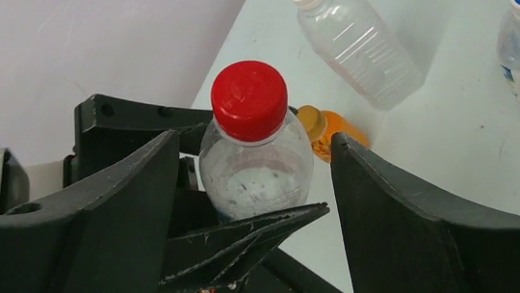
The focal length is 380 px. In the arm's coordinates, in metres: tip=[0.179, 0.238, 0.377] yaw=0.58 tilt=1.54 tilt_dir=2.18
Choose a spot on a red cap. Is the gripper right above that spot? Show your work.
Red cap: pixel (248, 91)
Spot straight below the gripper: (497, 282)
Error right in the picture ≈ 0.007 m (measured in the arm's xy plane; from this camera angle, the point appears left of the landing spot)
Error up in the picture ≈ 0.016 m
Picture right, in the arm's axes = (cos(yaw), sin(yaw)) = (cos(0.58), sin(0.58)) = (0.836, 0.548)
Picture up, in the arm's axes = (-sin(yaw), cos(yaw)) = (-0.548, 0.836)
Move = error right · picture right + error up · picture up = 0.007 · (0.836, 0.548) + 0.016 · (-0.548, 0.836) = (-0.003, 0.017) m
Goal = tip + move = (0.179, 0.238) + (-0.003, 0.017) = (0.176, 0.255) m
Length of the move = √((-0.003)² + 0.017²) = 0.017 m
Lined up (within 0.02 m)? 0.017 < 0.02, so yes
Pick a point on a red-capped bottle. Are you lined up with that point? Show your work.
Red-capped bottle: pixel (255, 158)
Spot straight below the gripper: (497, 282)
Error right in the picture ≈ -0.022 m
Error up in the picture ≈ 0.011 m
Picture right, in the arm's axes = (cos(yaw), sin(yaw)) = (cos(0.58), sin(0.58)) = (0.836, 0.548)
Picture up, in the arm's axes = (-sin(yaw), cos(yaw)) = (-0.548, 0.836)
Move = error right · picture right + error up · picture up = -0.022 · (0.836, 0.548) + 0.011 · (-0.548, 0.836) = (-0.024, -0.003) m
Goal = tip + move = (0.179, 0.238) + (-0.024, -0.003) = (0.155, 0.235) m
Length of the move = √((-0.024)² + (-0.003)²) = 0.024 m
Lined up (within 0.02 m)? 0.024 ≥ 0.02, so no
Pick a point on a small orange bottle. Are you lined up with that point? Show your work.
Small orange bottle: pixel (322, 124)
Spot straight below the gripper: (497, 282)
Error right in the picture ≈ -0.107 m
Error up in the picture ≈ 0.173 m
Picture right, in the arm's axes = (cos(yaw), sin(yaw)) = (cos(0.58), sin(0.58)) = (0.836, 0.548)
Picture up, in the arm's axes = (-sin(yaw), cos(yaw)) = (-0.548, 0.836)
Move = error right · picture right + error up · picture up = -0.107 · (0.836, 0.548) + 0.173 · (-0.548, 0.836) = (-0.184, 0.086) m
Goal = tip + move = (0.179, 0.238) + (-0.184, 0.086) = (-0.005, 0.324) m
Length of the move = √((-0.184)² + 0.086²) = 0.203 m
Lined up (within 0.02 m)? 0.203 ≥ 0.02, so no
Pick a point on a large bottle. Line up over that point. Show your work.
Large bottle: pixel (345, 31)
Spot straight below the gripper: (497, 282)
Error right in the picture ≈ -0.027 m
Error up in the picture ≈ 0.227 m
Picture right, in the arm's axes = (cos(yaw), sin(yaw)) = (cos(0.58), sin(0.58)) = (0.836, 0.548)
Picture up, in the arm's axes = (-sin(yaw), cos(yaw)) = (-0.548, 0.836)
Move = error right · picture right + error up · picture up = -0.027 · (0.836, 0.548) + 0.227 · (-0.548, 0.836) = (-0.147, 0.175) m
Goal = tip + move = (0.179, 0.238) + (-0.147, 0.175) = (0.032, 0.413) m
Length of the move = √((-0.147)² + 0.175²) = 0.229 m
Lined up before moving (within 0.02 m)? 0.229 ≥ 0.02, so no
